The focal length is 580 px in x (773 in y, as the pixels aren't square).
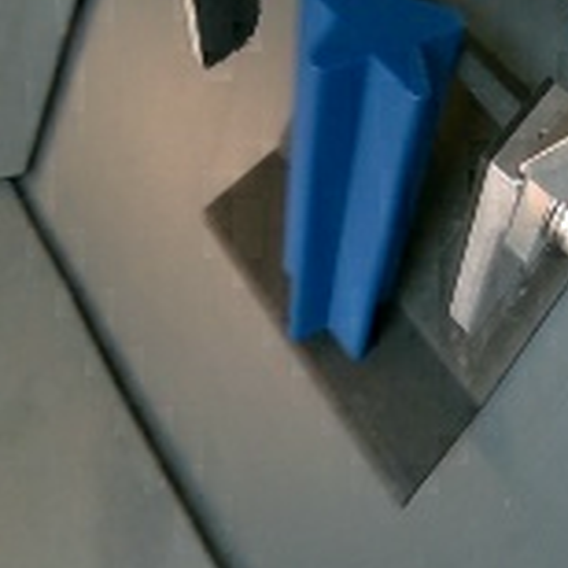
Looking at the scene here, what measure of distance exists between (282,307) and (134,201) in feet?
0.449

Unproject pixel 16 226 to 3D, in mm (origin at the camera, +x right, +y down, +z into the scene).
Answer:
(-173, -28, 380)

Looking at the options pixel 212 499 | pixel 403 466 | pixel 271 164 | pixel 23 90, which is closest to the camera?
pixel 403 466

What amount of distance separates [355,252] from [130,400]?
206 millimetres

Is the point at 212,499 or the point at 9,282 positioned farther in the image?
the point at 9,282

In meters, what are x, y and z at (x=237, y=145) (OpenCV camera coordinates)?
(-0.022, -0.050, 0.277)

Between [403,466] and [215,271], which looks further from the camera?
[215,271]

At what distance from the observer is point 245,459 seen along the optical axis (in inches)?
11.49

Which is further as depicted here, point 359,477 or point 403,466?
point 359,477

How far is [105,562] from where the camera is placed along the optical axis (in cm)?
30.2

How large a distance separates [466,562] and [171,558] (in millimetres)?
151

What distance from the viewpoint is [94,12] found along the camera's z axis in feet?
1.094

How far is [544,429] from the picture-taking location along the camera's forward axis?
204mm

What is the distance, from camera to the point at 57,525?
1.019 ft

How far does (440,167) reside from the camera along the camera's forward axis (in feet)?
0.692

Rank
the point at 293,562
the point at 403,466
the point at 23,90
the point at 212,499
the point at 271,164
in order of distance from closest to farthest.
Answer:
the point at 403,466 → the point at 271,164 → the point at 293,562 → the point at 212,499 → the point at 23,90

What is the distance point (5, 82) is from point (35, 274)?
90 mm

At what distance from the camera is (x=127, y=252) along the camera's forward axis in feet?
1.092

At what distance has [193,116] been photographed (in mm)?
293

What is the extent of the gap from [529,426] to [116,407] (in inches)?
8.77

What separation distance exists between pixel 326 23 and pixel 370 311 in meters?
0.077

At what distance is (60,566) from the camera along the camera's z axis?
303mm

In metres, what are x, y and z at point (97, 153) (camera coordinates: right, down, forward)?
(-0.109, -0.058, 0.342)
